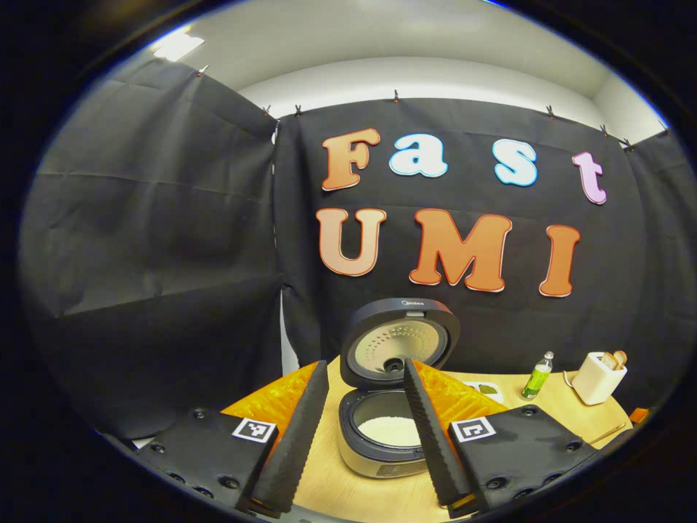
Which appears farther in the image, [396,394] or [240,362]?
[240,362]

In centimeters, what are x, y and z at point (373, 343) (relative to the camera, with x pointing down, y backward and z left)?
(17.5, -40.7, -4.5)

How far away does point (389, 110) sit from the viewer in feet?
2.811

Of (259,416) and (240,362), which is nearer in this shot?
(259,416)

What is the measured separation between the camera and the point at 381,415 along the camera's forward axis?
434mm

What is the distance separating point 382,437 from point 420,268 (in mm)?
651

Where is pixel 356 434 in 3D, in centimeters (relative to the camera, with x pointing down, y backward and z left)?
(34.1, -29.7, -0.7)

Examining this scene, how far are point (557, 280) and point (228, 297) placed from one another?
1252 mm

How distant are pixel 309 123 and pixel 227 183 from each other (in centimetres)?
60.1

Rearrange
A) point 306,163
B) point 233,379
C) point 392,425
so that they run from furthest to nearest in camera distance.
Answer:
point 306,163 → point 233,379 → point 392,425

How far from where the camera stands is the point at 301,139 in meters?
1.077

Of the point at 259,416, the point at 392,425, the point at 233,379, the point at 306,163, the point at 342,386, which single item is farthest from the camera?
the point at 306,163

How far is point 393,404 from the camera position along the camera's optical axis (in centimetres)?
43.0

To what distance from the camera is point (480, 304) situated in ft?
2.381

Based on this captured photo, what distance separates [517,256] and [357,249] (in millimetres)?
630

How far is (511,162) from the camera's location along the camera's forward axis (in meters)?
0.650

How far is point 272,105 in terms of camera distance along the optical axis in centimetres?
112.7

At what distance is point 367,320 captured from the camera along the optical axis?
0.357 meters

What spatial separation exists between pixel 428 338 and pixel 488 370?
58.2 centimetres

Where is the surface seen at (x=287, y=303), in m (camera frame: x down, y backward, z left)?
(0.245, -1.140, 0.315)

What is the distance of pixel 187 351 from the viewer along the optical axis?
23.81 inches

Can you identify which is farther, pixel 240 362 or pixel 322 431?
pixel 240 362

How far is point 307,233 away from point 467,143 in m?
0.869
